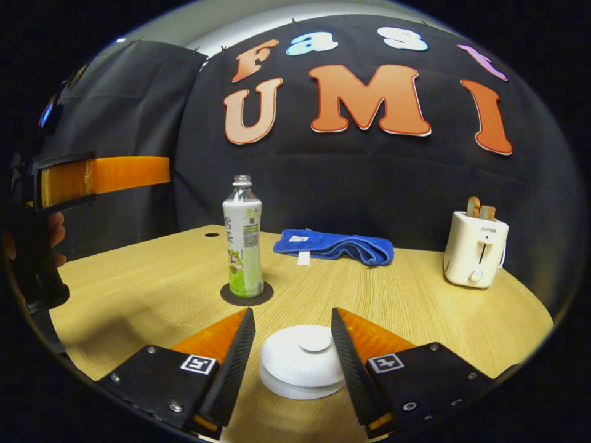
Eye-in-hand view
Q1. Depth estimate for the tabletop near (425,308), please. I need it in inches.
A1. about 9.6 inches

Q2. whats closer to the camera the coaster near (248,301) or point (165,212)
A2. the coaster near (248,301)

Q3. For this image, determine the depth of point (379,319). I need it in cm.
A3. about 23.8 centimetres

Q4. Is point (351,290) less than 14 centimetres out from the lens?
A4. nope

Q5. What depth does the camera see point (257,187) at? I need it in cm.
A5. about 71.8 centimetres

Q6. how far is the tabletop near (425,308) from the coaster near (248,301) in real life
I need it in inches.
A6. about 11.8 inches

